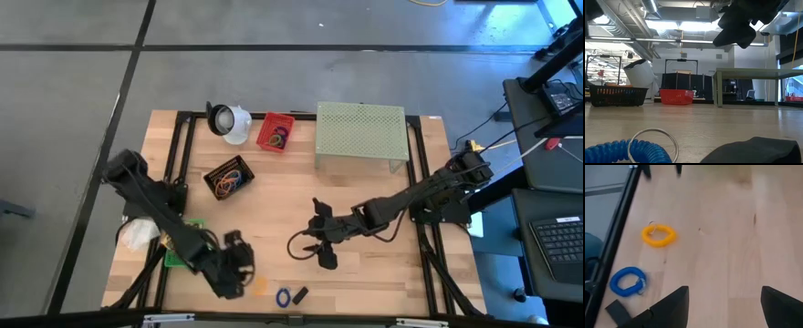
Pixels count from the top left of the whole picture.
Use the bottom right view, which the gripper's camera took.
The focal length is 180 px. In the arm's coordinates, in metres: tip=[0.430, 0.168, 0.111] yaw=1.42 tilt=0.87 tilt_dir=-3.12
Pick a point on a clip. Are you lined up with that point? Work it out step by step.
Clip: at (618, 311)
Where the gripper would land if it went straight down: (740, 326)
Error right in the image ~ -0.159 m
Error up in the image ~ 0.021 m
Image right, in the arm's axes = (cos(yaw), sin(yaw)) = (cos(1.42), sin(1.42)) = (0.150, 0.989)
Image up, in the arm's axes = (-sin(yaw), cos(yaw)) = (-0.989, 0.150)
Move = error right * image right + error up * image up = -0.159 * (0.150, 0.989) + 0.021 * (-0.989, 0.150) = (-0.045, -0.154) m
Goal = tip + move = (0.430, 0.168) + (-0.045, -0.154) = (0.385, 0.014) m
Length of the move = sqrt((-0.045)**2 + (-0.154)**2) = 0.160 m
Lined up (within 0.02 m)? 0.160 >= 0.02, so no
